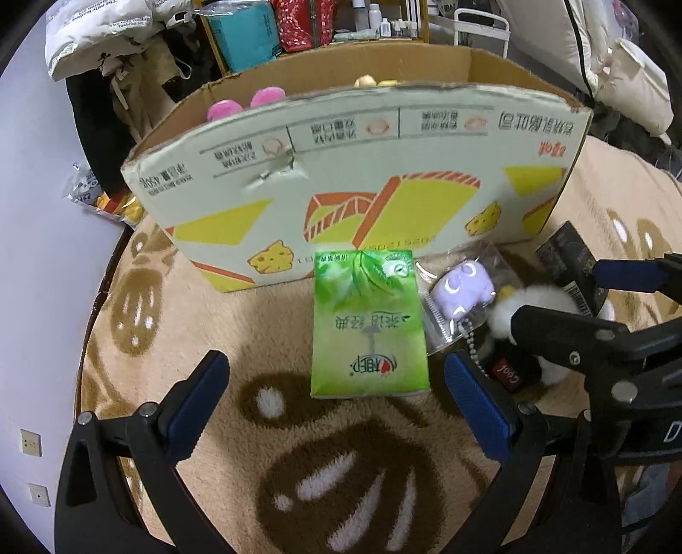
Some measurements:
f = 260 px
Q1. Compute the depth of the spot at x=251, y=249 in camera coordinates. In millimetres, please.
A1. 136 millimetres

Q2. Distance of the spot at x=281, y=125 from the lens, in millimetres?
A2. 80 millimetres

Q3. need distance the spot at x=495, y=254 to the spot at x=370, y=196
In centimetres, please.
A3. 9.7 centimetres

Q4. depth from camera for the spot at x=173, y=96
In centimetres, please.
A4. 59.4 centimetres

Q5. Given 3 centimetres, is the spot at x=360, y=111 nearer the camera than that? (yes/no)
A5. no

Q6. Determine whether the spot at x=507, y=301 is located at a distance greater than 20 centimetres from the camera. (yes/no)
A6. no

